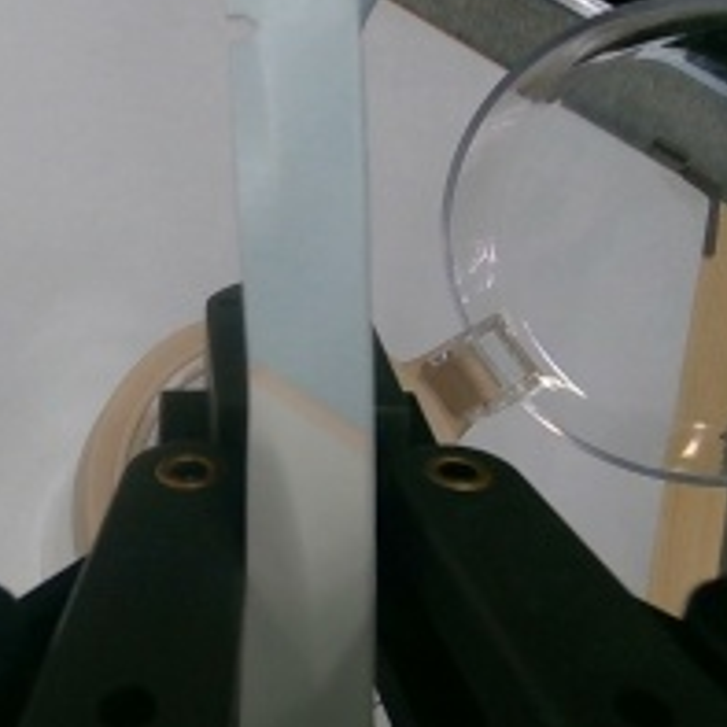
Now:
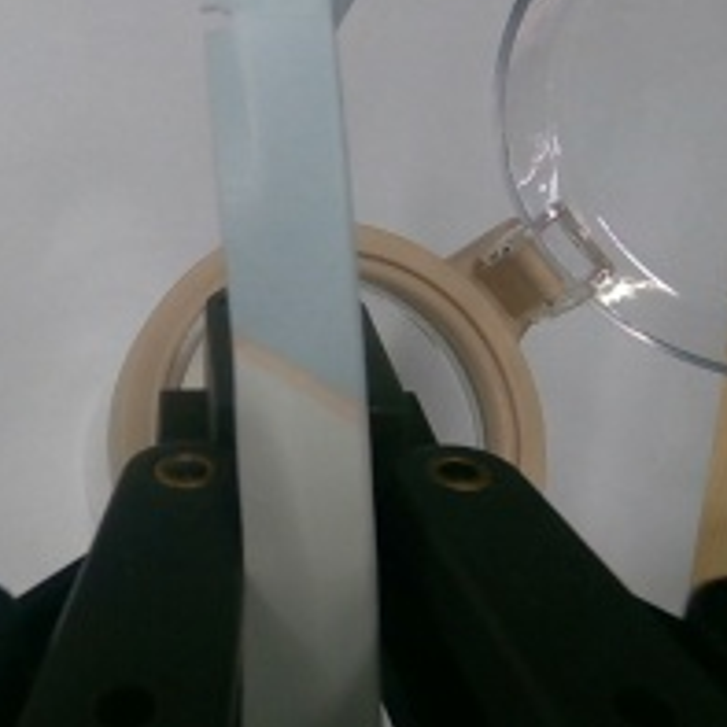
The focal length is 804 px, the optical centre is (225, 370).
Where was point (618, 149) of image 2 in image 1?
[563, 306]
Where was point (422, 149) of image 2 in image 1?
[388, 285]
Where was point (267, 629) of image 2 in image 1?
moved
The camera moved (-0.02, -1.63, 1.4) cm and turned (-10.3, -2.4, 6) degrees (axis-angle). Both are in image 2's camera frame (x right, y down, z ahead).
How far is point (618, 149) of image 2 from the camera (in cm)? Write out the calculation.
Same point in image 1: (563, 306)
Lens distortion: small
Without the rotation = (563, 306) rotated by (10.3, 2.4, -6) degrees = (599, 115)
Shift in y = 115 - 149 = -34 px
Pixels from centre = 115 - 370 = -255 px
Depth = (focal length * move down - pixels from centre * move ahead) / shift = (804 * (-1.63) - (-255) * 1.4) / (-34) = (-1310.52 - (-357)) / (-34) = -953.52 / (-34) = 28.0 cm
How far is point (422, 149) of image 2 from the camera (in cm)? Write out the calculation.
Same point in image 1: (388, 285)
Lens distortion: small
Without the rotation = (388, 285) rotated by (10.3, 2.4, -6) degrees = (412, 114)
Shift in y = 114 - 149 = -35 px
Pixels from centre = 114 - 370 = -256 px
Depth = (focal length * move down - pixels from centre * move ahead) / shift = (804 * (-1.63) - (-256) * 1.4) / (-35) = (-1310.52 - (-358.4)) / (-35) = -952.12 / (-35) = 27.2 cm
